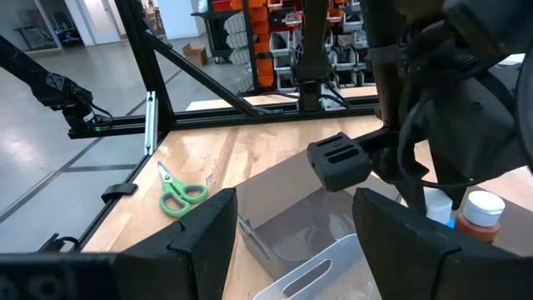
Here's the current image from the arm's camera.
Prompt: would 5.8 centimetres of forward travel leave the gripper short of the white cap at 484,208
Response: yes

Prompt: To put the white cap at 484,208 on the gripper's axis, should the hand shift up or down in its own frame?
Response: The gripper should go down.

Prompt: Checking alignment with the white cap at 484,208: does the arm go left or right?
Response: It's right for the white cap at 484,208.

